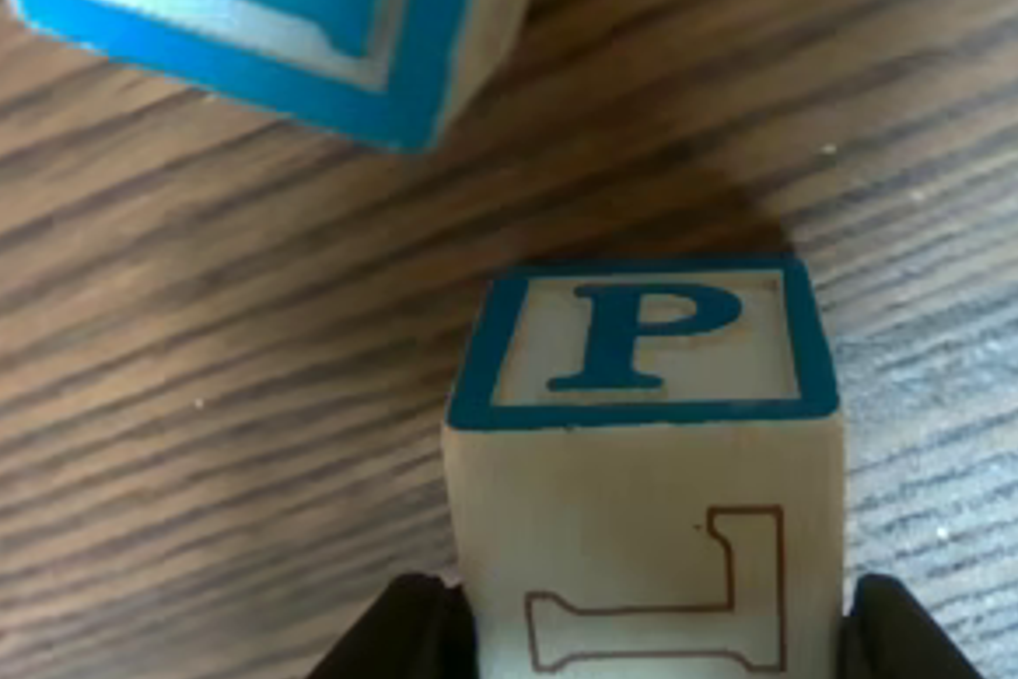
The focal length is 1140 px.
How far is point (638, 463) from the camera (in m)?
0.082
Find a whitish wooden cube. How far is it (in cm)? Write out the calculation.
Position in the image: (648, 432)
Edge pixels: (453, 504), (842, 495)
Size in the image = sqrt((842 - 453)^2 + (504 - 495)^2) = 389 px
Actual size ≈ 2.8 cm
Depth = focal length * actual size / size in the image = 1140 * 2.8 / 389 = 8.2 cm
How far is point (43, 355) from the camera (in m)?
0.120
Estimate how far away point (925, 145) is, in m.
0.103
